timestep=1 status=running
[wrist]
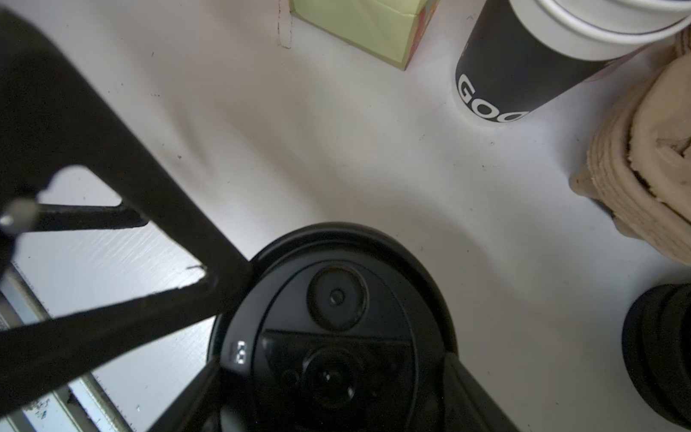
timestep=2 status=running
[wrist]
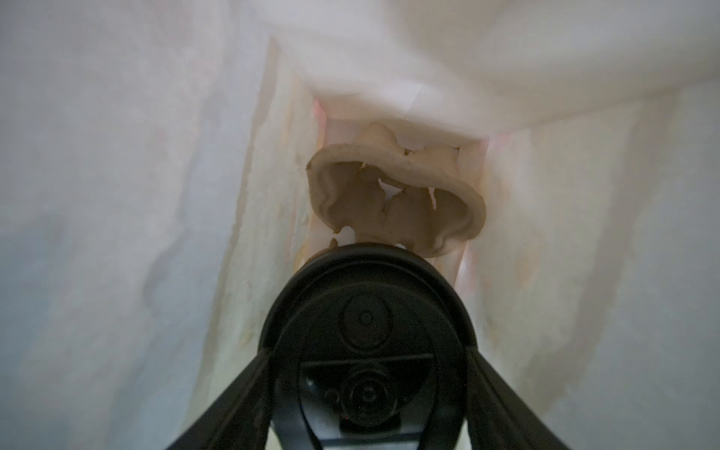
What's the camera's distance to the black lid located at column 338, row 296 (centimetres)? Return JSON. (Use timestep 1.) {"estimate_cm": 9.1}
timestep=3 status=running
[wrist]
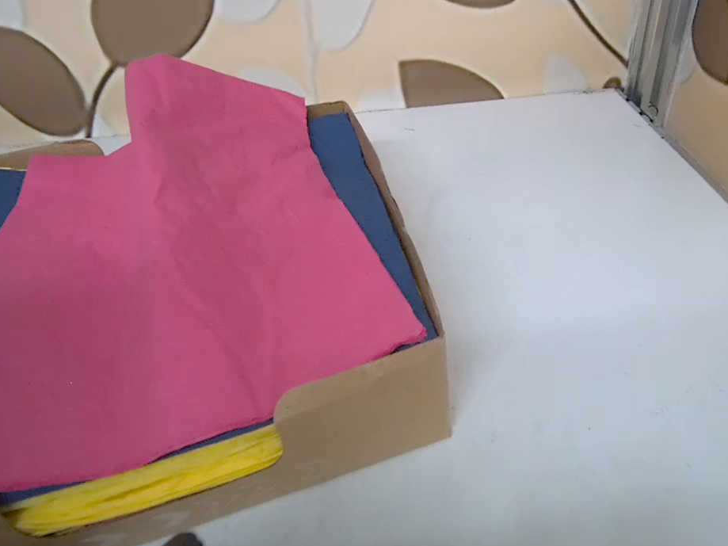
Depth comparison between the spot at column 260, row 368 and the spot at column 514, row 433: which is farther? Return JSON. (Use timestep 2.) {"estimate": "spot at column 260, row 368"}
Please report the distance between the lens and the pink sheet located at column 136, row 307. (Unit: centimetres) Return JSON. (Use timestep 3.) {"estimate_cm": 24.0}
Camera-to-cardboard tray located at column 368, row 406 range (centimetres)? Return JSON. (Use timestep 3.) {"estimate_cm": 19.9}
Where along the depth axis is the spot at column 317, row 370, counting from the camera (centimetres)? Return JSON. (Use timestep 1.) {"estimate_cm": 8.4}
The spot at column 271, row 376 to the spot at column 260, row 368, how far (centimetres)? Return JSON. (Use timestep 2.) {"estimate_cm": 0.6}
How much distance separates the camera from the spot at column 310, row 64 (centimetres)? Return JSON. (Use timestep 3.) {"estimate_cm": 47.9}
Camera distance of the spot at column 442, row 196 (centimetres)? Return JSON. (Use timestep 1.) {"estimate_cm": 22.7}
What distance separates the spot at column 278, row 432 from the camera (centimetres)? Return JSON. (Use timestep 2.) {"estimate_cm": 8.6}
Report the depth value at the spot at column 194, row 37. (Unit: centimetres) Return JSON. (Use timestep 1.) {"estimate_cm": 22.8}
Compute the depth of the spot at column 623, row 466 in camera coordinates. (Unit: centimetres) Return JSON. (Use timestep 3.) {"estimate_cm": 20.3}
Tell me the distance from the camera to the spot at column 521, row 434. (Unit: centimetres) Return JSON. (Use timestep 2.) {"estimate_cm": 6.1}
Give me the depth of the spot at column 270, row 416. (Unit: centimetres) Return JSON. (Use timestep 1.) {"estimate_cm": 8.2}
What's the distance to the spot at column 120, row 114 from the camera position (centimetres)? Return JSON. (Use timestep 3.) {"estimate_cm": 50.4}
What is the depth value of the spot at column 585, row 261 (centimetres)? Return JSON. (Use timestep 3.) {"estimate_cm": 29.8}
